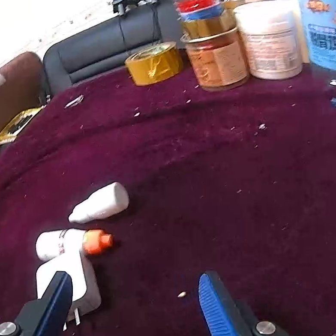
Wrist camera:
Along the camera's viewing axis, the bottles @ (69, 241) is 20.8 cm out.
Along the camera's viewing axis, the yellow tape roll @ (155, 64) is 46.1 cm out.
Along the camera's viewing axis, the spot at pixel (78, 111) is 51.5 cm out.
Along the camera's viewing axis, the spot at pixel (11, 78) is 139.8 cm out.
Along the camera's viewing axis, the spot at pixel (59, 222) is 26.8 cm out.
